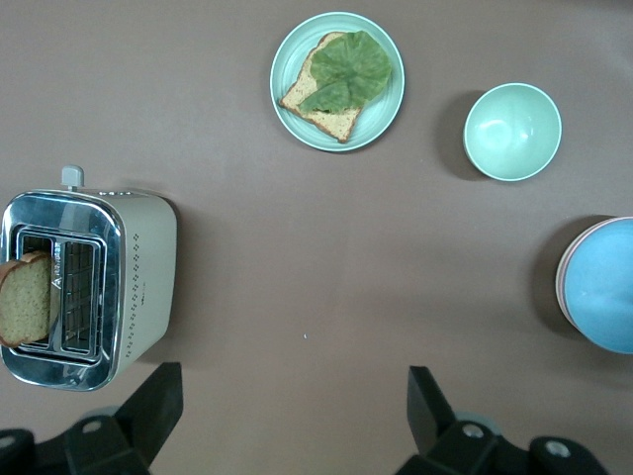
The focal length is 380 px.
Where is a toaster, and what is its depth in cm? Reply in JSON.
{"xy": [109, 241], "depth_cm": 45.4}
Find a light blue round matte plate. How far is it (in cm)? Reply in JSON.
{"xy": [377, 116], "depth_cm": 58.1}
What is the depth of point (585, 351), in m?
0.622
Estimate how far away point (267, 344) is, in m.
0.644
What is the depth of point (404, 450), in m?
0.658
